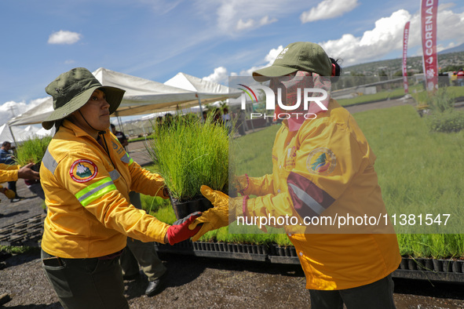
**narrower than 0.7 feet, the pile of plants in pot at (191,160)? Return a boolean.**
false

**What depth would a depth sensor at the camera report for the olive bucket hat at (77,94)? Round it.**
~5 feet

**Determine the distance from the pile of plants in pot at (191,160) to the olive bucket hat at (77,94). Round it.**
~2 feet

